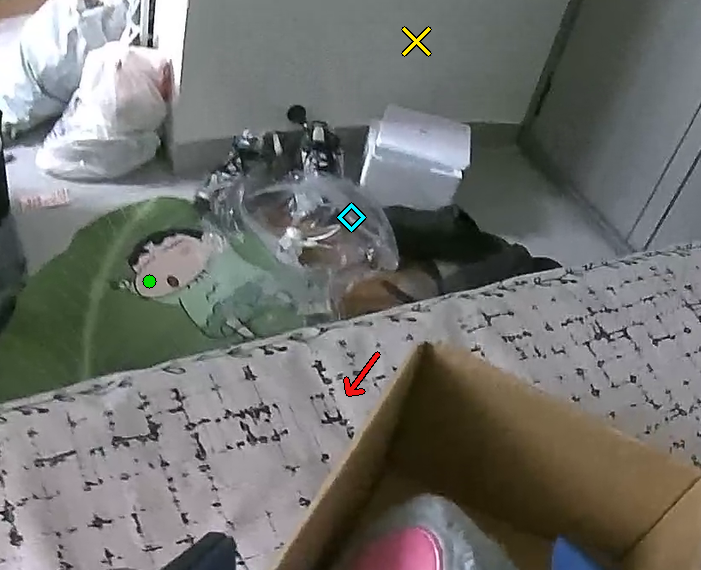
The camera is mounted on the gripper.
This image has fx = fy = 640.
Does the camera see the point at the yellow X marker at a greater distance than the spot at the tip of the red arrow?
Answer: Yes
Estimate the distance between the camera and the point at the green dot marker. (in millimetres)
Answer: Approx. 1073 millimetres
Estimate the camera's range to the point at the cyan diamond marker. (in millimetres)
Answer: Approx. 1179 millimetres
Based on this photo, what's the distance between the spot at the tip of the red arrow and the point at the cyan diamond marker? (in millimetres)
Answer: Approx. 825 millimetres
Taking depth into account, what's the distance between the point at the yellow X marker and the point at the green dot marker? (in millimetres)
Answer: Approx. 792 millimetres
